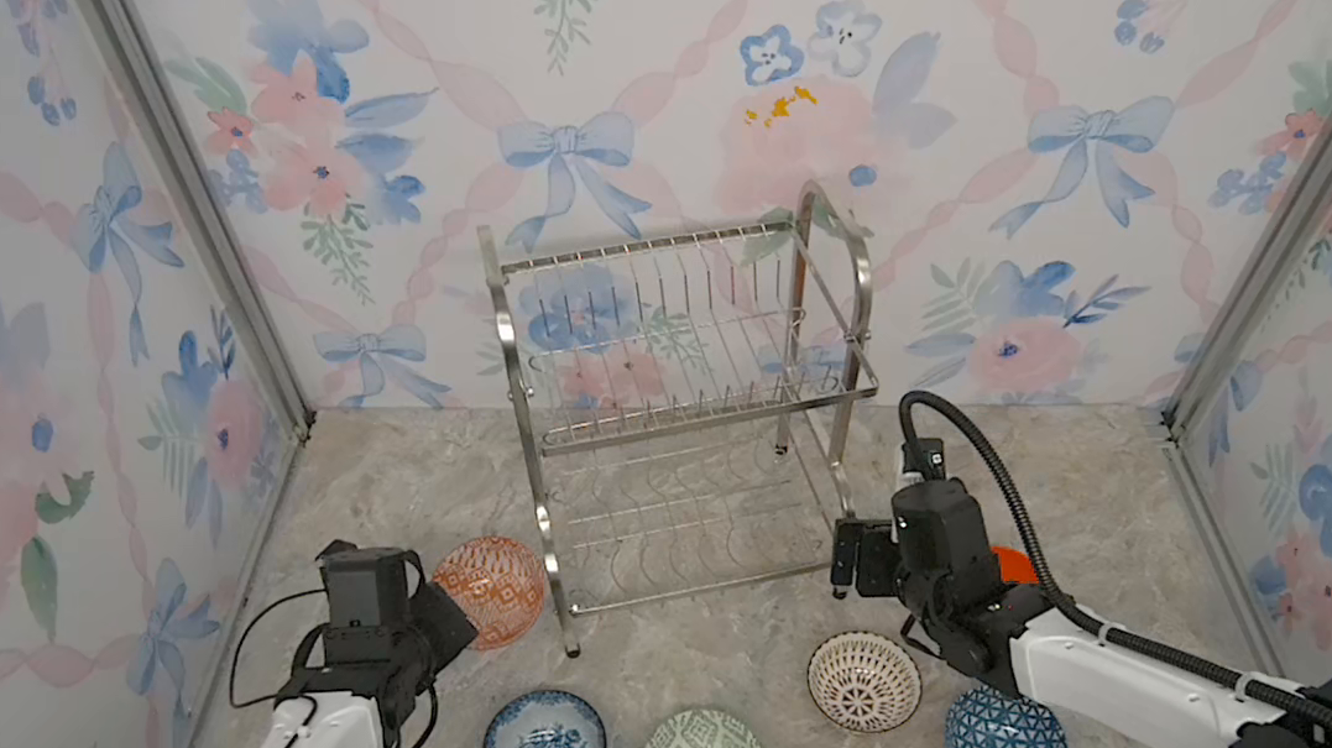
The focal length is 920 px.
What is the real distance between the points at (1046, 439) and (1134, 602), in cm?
25.6
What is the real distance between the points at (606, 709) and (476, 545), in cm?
21.6
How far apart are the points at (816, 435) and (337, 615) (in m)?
0.54
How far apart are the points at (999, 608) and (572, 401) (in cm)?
72.2
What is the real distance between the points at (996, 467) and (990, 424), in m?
0.61
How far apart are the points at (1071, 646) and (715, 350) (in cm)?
63.0
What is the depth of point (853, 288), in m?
0.80
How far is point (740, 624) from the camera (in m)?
1.03
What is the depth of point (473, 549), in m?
0.92
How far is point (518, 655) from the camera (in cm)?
100.1
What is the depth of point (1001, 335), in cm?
117.0
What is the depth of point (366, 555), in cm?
71.1
